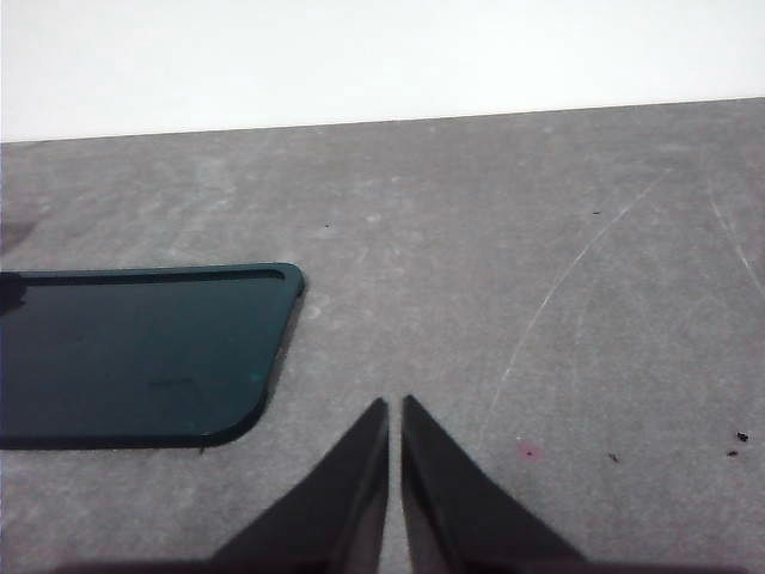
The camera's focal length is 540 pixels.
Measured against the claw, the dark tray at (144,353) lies left.
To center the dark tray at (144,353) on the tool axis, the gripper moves 151 mm to the left and 85 mm down.
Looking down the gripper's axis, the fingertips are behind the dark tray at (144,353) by 187 mm.
